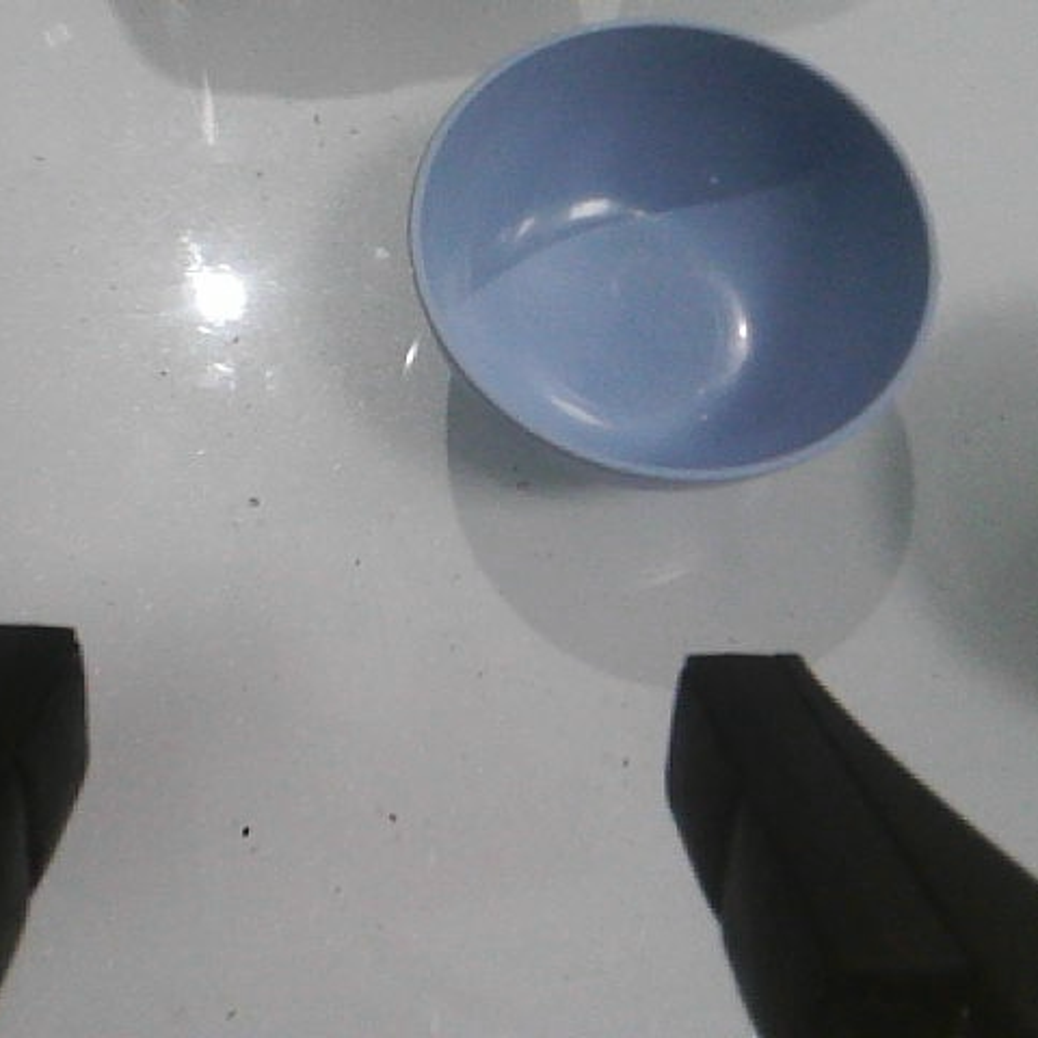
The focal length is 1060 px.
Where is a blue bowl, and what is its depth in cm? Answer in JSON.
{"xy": [671, 247], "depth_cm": 32.8}
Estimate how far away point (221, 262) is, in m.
0.329
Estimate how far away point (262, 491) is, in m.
0.304
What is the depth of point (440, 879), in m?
0.270
